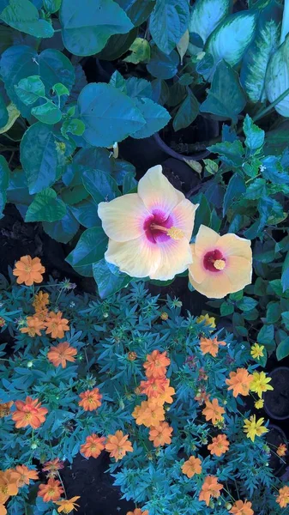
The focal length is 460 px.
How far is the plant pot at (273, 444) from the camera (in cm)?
156.4
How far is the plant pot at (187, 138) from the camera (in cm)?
128.9
